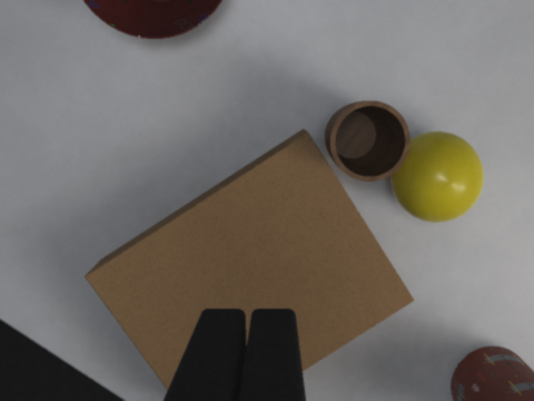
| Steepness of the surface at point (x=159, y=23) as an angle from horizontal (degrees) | 54 |
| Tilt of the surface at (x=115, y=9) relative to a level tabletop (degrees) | 54 |
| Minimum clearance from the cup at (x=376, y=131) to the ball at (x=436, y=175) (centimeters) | 0.7 |
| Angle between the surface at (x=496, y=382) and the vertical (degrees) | 0 |
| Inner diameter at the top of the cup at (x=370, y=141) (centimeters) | 4.5 |
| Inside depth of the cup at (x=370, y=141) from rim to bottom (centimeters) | 8.0 |
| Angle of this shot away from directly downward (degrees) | 9 |
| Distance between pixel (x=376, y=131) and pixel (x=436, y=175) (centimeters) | 7.3 |
